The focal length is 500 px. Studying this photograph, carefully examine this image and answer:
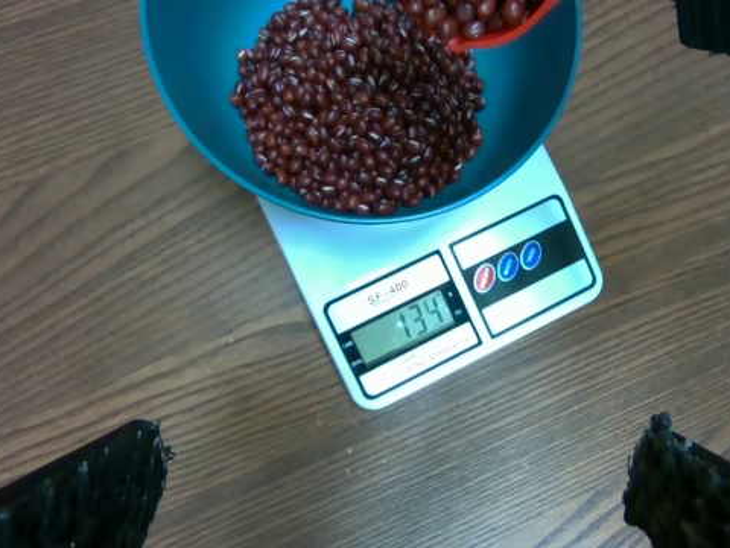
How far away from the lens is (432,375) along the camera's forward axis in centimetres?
25.8

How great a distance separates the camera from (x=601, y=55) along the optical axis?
294mm

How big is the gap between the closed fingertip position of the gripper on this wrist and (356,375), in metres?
0.16

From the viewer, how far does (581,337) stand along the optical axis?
0.903 ft

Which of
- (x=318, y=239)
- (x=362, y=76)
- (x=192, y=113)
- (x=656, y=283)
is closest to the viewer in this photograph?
(x=192, y=113)

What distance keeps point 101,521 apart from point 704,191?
334 mm

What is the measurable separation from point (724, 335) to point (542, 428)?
125 millimetres

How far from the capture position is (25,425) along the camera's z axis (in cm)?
27.1

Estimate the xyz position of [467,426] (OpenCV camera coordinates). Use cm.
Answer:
(5.7, 8.5, 27.0)

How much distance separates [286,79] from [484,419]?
8.01 inches

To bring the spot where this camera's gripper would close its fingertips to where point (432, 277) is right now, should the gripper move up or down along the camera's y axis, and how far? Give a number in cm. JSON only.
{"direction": "up", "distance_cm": 3.2}

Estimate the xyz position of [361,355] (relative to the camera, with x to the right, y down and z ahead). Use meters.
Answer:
(-0.001, 0.042, 0.257)

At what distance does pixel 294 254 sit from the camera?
25.8 cm

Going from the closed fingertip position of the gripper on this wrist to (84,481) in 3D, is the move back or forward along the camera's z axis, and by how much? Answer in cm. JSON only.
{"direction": "back", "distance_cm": 1.8}

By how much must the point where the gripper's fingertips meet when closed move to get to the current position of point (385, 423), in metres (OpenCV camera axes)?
(0.005, 0.048, 0.175)

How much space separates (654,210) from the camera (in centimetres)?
28.3

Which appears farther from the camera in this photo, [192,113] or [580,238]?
[580,238]

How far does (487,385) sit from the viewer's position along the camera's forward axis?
0.893 ft

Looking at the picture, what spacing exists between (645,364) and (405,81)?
20.8 cm

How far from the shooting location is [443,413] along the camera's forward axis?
10.66 inches

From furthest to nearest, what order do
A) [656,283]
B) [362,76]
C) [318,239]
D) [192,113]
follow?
[656,283]
[318,239]
[362,76]
[192,113]

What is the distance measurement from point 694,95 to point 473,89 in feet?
0.52

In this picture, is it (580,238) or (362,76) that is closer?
(362,76)

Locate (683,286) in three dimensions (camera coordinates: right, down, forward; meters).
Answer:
(0.190, 0.008, 0.278)

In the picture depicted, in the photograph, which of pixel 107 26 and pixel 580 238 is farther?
pixel 107 26

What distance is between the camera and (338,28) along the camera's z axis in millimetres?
242

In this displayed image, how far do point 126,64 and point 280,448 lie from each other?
23.2cm
